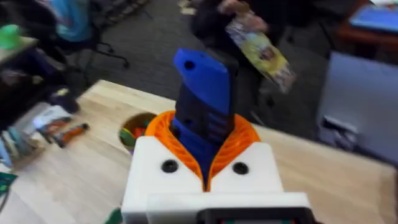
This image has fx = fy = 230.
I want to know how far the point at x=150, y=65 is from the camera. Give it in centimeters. Around 313.5cm
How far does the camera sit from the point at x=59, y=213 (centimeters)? Around 64.8cm
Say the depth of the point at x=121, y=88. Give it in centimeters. Around 106.1cm
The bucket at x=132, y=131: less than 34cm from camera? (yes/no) No
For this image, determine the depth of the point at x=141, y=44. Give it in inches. Around 142.8in
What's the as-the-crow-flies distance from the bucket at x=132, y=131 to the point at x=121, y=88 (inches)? Around 15.5in
